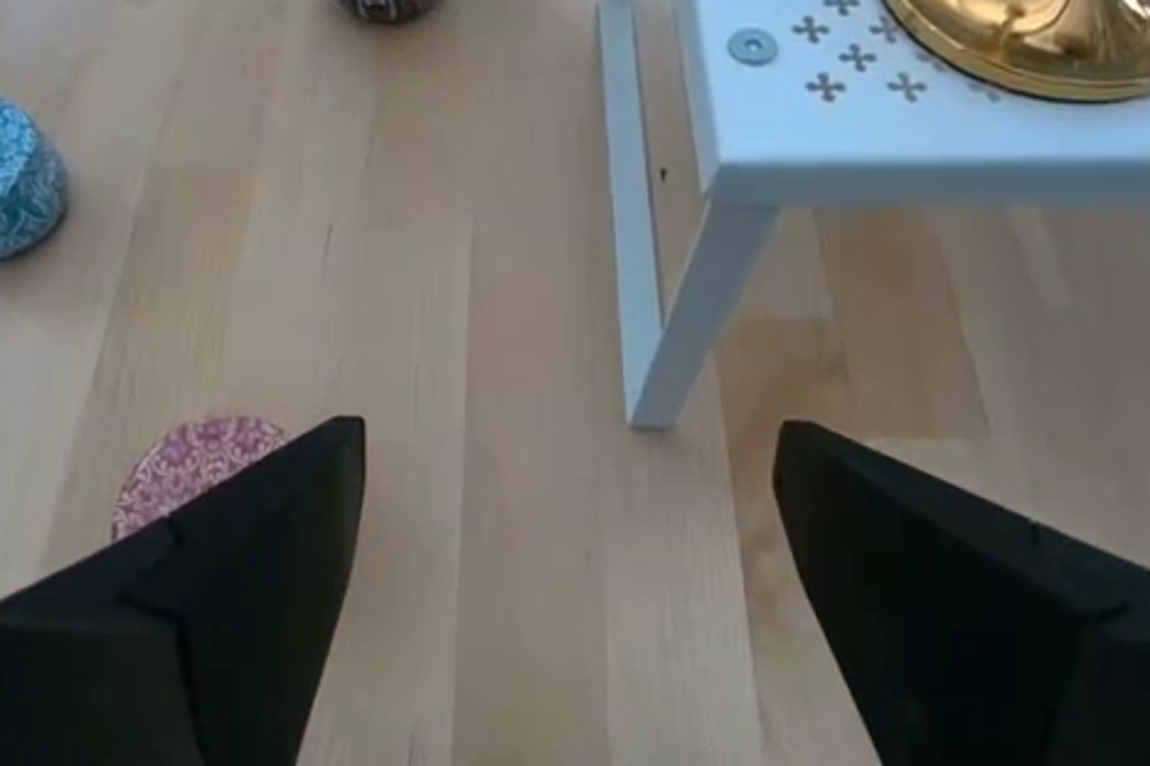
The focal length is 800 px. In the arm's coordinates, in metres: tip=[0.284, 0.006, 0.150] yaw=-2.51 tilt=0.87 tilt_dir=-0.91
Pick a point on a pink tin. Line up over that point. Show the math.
Pink tin: pixel (188, 471)
Going straight down, the gripper lands at: (558, 634)
Error right in the picture ≈ -0.111 m
Error up in the picture ≈ 0.040 m
Picture right, in the arm's axes = (cos(yaw), sin(yaw)) = (cos(-2.51), sin(-2.51)) = (-0.807, -0.590)
Picture up, in the arm's axes = (-sin(yaw), cos(yaw)) = (0.590, -0.807)
Move = error right × picture right + error up × picture up = -0.111 × (-0.807, -0.590) + 0.040 × (0.590, -0.807) = (0.113, 0.033) m
Target = tip + move = (0.284, 0.006) + (0.113, 0.033) = (0.397, 0.039) m
Distance to move = √(0.113² + 0.033²) = 0.118 m
Lined up before the move (within 0.02 m)? 0.118 ≥ 0.02, so no
